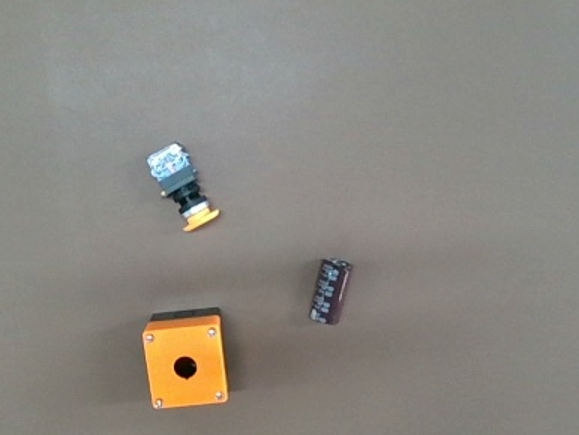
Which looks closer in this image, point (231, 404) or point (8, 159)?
point (8, 159)

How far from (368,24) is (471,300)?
293mm

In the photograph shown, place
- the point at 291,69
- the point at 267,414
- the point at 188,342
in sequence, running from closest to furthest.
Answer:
the point at 188,342
the point at 291,69
the point at 267,414

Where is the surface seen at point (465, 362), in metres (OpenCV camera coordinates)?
(0.185, 0.153, 0.621)

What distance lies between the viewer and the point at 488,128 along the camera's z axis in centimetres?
59.2

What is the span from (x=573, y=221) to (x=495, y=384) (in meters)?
0.186

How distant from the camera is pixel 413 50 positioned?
1.890 feet

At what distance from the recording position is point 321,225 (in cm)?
58.8

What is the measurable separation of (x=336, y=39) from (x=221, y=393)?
0.351 m

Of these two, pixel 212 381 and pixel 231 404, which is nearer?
pixel 212 381

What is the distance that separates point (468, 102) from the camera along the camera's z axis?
58.7cm

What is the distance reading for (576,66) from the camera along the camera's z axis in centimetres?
59.4

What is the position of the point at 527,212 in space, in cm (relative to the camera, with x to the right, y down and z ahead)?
(23.6, -0.4, 60.7)

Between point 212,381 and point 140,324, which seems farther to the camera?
point 140,324

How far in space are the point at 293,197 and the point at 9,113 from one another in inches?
11.29

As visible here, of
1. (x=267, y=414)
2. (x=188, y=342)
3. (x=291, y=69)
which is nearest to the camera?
(x=188, y=342)

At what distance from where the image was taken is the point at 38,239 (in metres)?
0.561

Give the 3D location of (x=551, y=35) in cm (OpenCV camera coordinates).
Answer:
(24.4, -17.0, 58.7)

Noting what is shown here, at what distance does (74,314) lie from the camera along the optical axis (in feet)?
1.883

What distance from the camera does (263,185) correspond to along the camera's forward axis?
0.577 m

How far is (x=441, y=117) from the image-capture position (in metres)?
0.587

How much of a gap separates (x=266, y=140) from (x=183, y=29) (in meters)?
0.129

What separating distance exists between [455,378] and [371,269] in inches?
6.01
